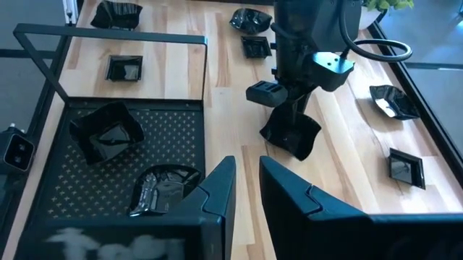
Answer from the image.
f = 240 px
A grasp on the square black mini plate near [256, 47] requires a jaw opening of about 59 mm.
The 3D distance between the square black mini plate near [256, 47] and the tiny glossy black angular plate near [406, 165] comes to 379 mm.
